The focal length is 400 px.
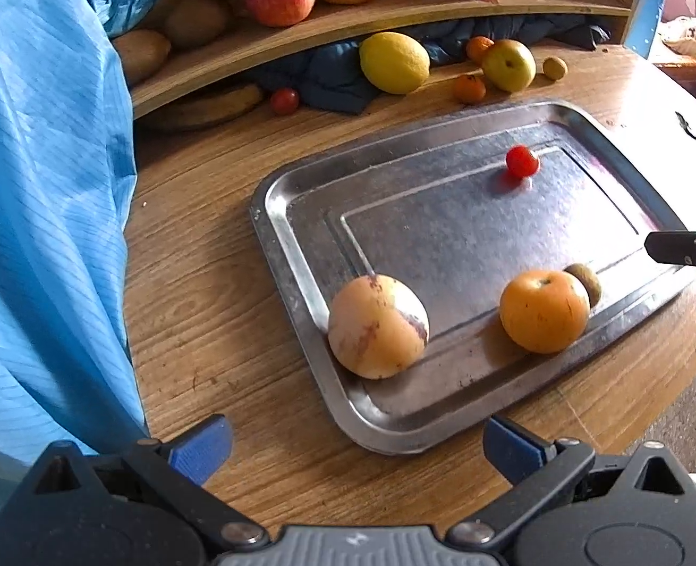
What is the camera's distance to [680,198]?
252mm

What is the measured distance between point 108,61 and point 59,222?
147mm

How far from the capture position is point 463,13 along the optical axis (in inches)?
12.12

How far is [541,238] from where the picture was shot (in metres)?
0.239

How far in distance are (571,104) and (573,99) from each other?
1.62 inches

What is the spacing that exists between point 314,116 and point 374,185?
0.343 ft

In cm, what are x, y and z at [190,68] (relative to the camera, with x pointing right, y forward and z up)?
(-13.0, 27.3, 18.0)

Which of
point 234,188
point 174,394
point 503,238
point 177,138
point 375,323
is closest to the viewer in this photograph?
point 375,323

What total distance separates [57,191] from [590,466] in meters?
0.310

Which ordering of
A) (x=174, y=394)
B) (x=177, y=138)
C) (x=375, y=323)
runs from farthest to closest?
(x=177, y=138)
(x=174, y=394)
(x=375, y=323)

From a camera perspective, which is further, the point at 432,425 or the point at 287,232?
the point at 287,232

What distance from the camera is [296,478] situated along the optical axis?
0.176 m

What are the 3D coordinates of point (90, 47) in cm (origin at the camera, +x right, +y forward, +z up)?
(-18.0, 19.5, 17.1)

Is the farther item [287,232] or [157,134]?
[157,134]

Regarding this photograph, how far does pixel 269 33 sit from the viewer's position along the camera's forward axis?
0.289 metres

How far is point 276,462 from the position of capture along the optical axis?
7.11 inches

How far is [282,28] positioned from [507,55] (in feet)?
0.643

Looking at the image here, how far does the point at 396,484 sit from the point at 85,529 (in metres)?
0.153

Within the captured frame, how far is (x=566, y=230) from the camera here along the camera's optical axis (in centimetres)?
24.1

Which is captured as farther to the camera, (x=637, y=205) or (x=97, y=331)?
(x=637, y=205)

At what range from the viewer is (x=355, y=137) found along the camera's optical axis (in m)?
0.301

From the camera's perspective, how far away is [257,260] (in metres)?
0.246

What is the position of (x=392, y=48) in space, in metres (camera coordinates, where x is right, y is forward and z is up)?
(0.035, 0.286, 0.196)
